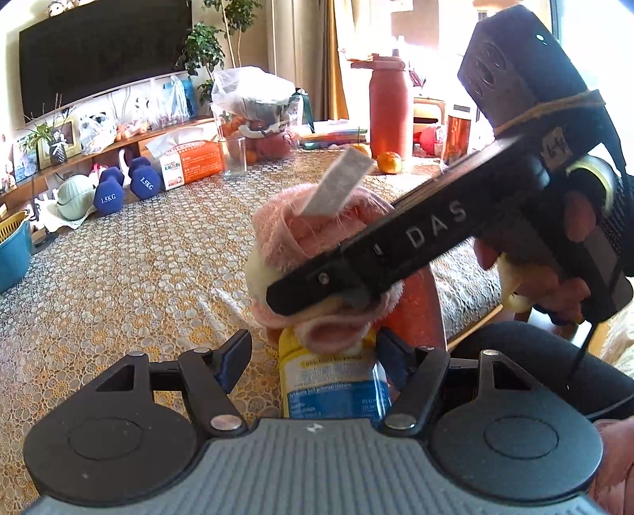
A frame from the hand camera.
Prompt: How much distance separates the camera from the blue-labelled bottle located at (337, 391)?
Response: approximately 13.3 centimeters

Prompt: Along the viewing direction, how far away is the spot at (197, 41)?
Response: approximately 120.8 centimeters

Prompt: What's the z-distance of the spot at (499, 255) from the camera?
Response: approximately 13.9 centimeters

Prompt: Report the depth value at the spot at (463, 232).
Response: approximately 8.1 centimeters

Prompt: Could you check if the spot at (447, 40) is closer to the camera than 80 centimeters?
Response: no

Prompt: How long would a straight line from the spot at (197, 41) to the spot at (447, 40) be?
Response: approximately 190.2 centimeters

